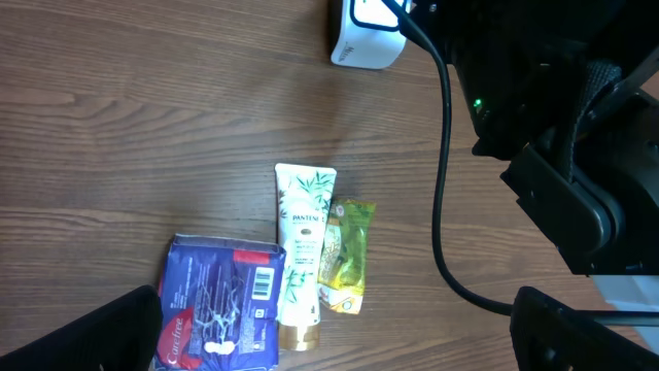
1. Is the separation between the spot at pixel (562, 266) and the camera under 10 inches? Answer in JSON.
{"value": false}
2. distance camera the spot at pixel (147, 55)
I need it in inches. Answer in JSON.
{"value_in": 15.1}
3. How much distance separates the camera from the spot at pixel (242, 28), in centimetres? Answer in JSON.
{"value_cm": 42.0}
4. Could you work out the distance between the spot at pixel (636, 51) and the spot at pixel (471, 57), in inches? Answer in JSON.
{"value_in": 3.2}
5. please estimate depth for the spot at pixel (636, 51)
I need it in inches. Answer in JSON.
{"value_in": 5.3}
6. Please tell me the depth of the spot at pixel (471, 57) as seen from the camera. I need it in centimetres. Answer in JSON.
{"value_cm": 20.3}
